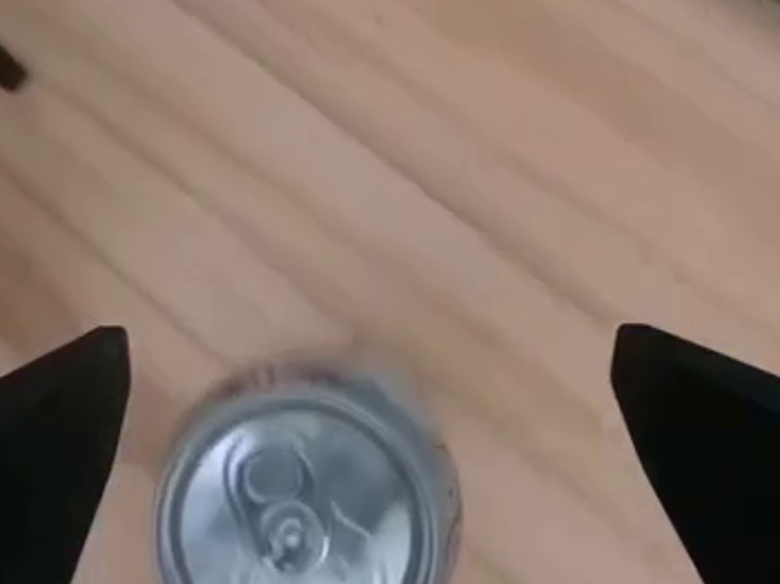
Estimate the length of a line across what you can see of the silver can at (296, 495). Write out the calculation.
Actual span ≈ 10.1 cm
Edges: (159, 495), (455, 495)
Apparent span = 455 - 159 = 296 px
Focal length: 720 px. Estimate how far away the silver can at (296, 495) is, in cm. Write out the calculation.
Distance = focal length × actual span / apparent span = 720 × 10.1 / 296 = 24.6 cm
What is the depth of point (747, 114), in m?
0.25
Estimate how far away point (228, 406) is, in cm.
25.1
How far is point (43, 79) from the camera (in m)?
0.29
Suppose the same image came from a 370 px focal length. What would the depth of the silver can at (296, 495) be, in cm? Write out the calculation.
Distance = focal length × actual span / apparent span = 370 × 10.1 / 296 = 12.6 cm
